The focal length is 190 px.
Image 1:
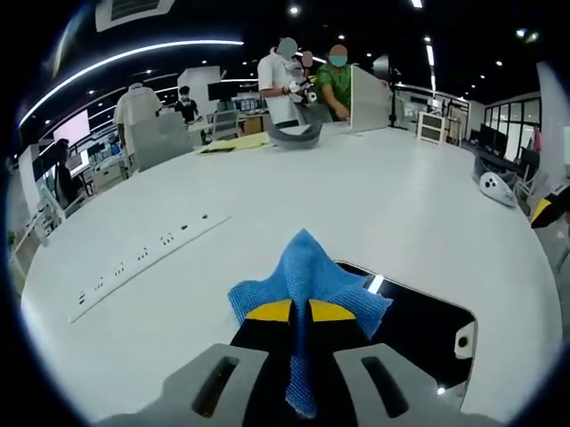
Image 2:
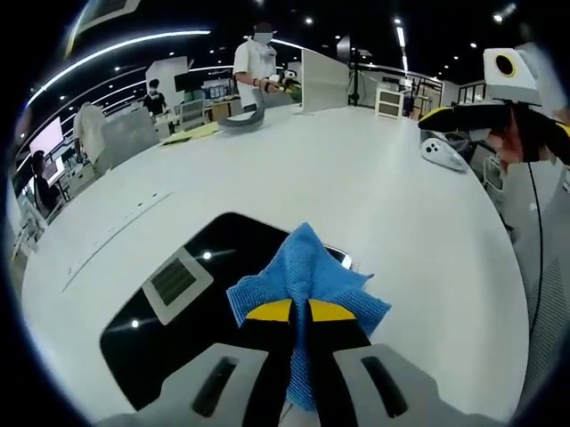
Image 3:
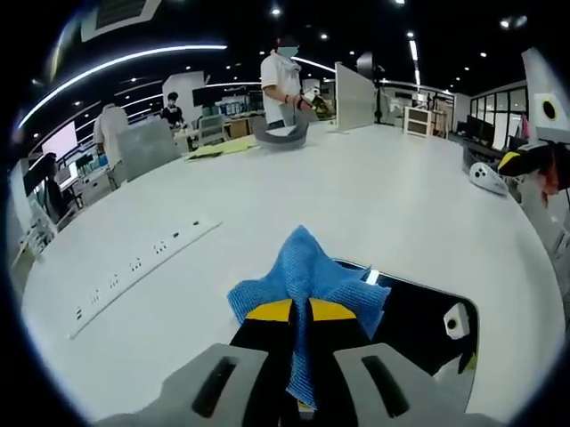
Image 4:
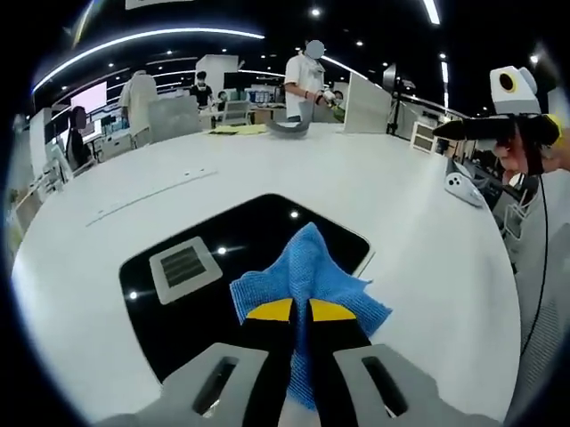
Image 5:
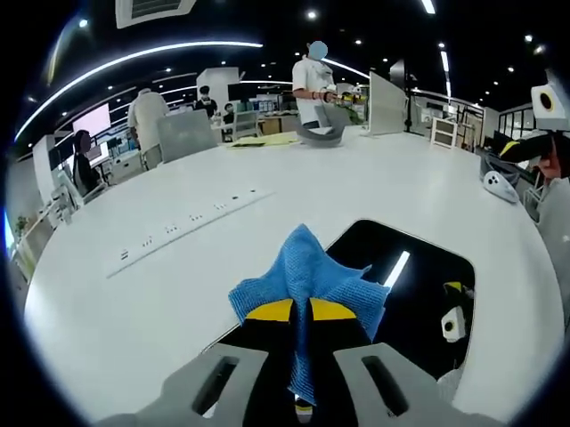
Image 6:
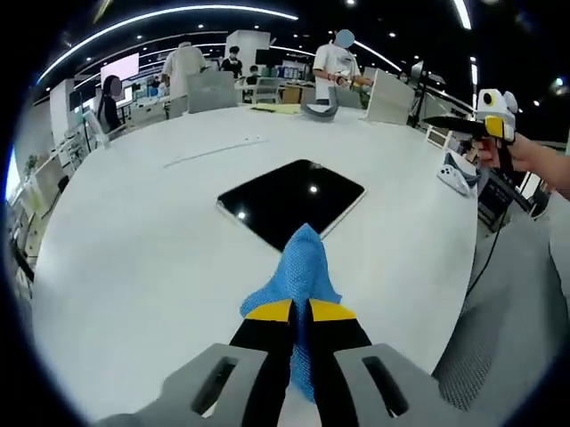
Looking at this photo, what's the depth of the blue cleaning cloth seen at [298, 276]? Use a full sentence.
The depth of the blue cleaning cloth seen at [298, 276] is 127 mm.

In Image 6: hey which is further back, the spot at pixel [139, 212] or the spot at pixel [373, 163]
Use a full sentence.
Checking the spot at pixel [139, 212] against the spot at pixel [373, 163], the farther from the camera turns out to be the spot at pixel [373, 163].

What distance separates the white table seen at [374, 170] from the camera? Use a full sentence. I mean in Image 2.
The image puts the white table seen at [374, 170] at a depth of 309 mm.

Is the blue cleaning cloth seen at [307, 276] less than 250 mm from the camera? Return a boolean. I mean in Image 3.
true

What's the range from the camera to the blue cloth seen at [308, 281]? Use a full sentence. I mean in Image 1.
The depth at the blue cloth seen at [308, 281] is 129 mm.

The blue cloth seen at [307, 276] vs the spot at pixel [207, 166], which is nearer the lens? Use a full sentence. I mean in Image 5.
Of the spot at pixel [207, 166] and the blue cloth seen at [307, 276], the one nearer the lens is the blue cloth seen at [307, 276].

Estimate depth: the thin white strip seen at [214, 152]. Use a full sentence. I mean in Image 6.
The estimated depth of the thin white strip seen at [214, 152] from the camera is 410 mm.

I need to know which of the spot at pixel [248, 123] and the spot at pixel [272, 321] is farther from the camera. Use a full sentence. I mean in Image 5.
Depth comparison of the spot at pixel [248, 123] and the spot at pixel [272, 321]: the farther is the spot at pixel [248, 123].

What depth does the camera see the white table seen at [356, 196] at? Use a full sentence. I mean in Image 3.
The white table seen at [356, 196] sits 272 mm from the camera.

